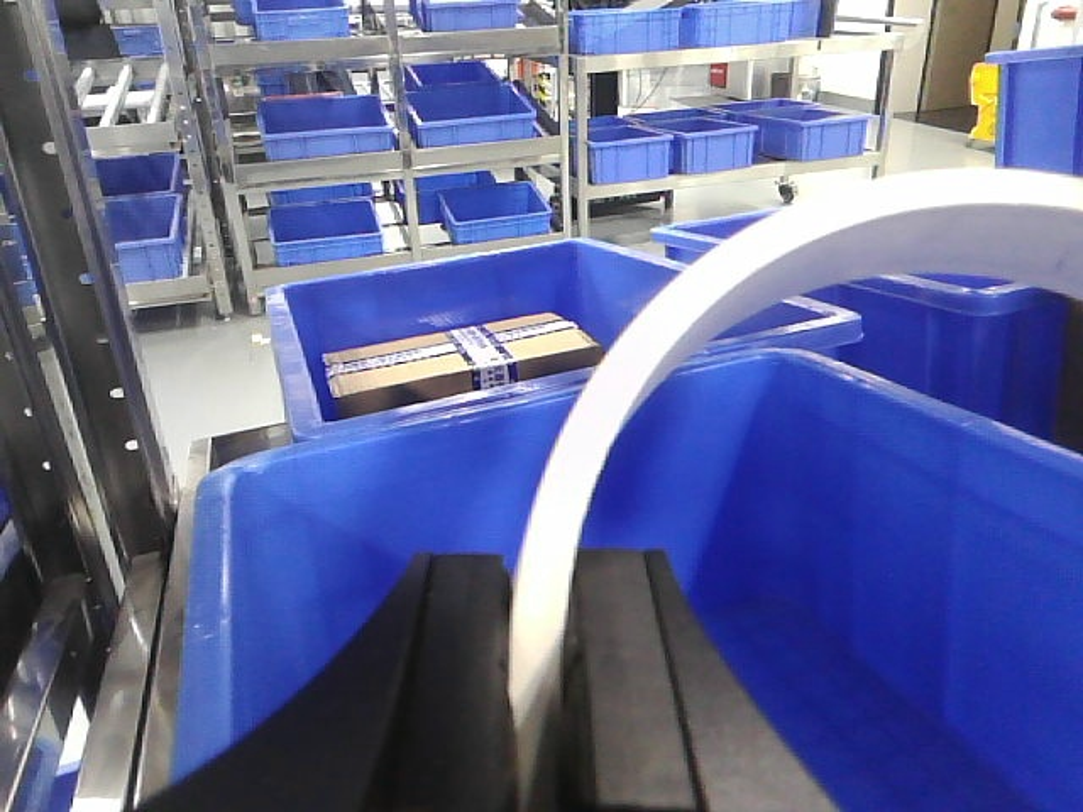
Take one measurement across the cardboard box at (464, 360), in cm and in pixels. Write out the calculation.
Real size ≈ 24.3 cm
Edge pixels: (330, 386), (590, 337)
Size in pixels = √((590 - 330)² + (386 - 337)²) = 265 px
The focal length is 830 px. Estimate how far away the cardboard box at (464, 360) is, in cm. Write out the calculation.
Distance = focal length · real size / size in pixels = 830 · 24.3 / 265 = 76.1 cm
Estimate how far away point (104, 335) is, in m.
0.67
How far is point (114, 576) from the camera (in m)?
0.69
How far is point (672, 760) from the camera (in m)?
0.07
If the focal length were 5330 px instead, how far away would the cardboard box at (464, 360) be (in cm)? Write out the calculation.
Distance = focal length · real size / size in pixels = 5330 · 24.3 / 265 = 488.8 cm
